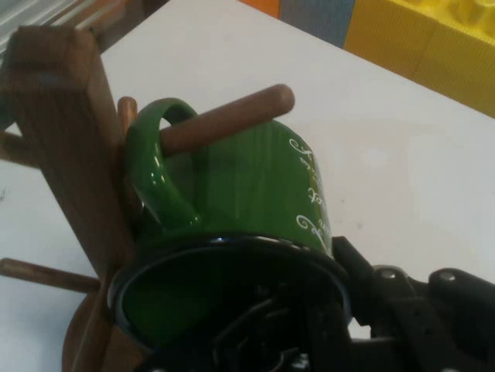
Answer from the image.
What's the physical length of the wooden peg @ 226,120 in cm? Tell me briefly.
I make the wooden peg @ 226,120 about 4.4 centimetres.
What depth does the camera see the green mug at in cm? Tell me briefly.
Its depth is about 15.2 centimetres.
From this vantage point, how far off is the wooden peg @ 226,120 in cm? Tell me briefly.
The wooden peg @ 226,120 sits about 14.1 centimetres away.
